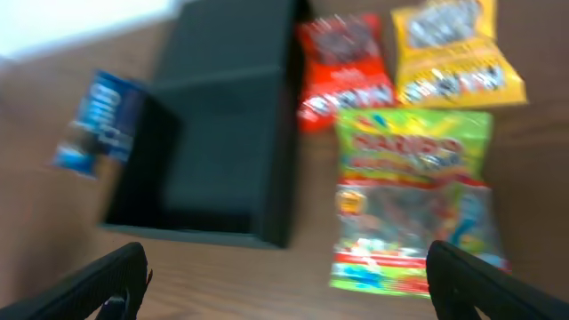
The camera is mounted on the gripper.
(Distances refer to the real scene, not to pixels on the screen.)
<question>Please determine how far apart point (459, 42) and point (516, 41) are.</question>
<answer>About 6.9cm</answer>
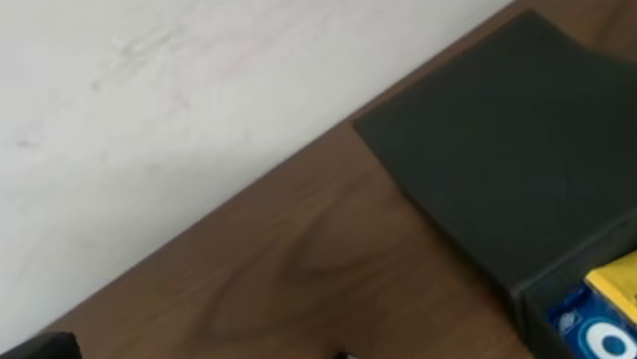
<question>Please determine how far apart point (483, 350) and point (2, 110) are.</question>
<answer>About 36.9cm</answer>
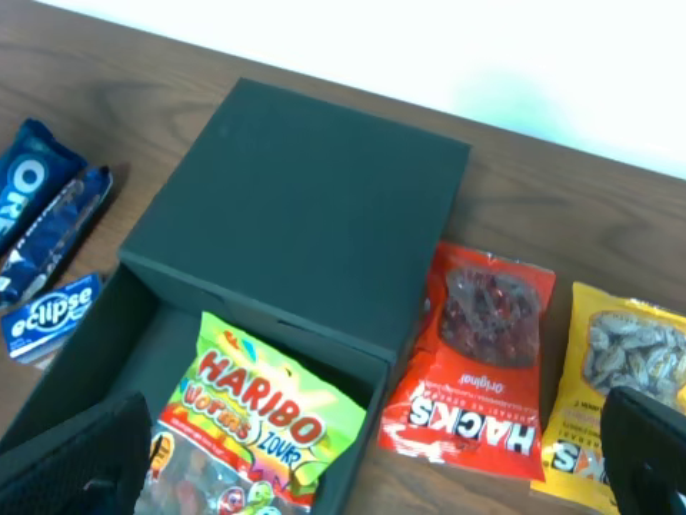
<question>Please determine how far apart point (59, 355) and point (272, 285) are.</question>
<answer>About 13.5cm</answer>
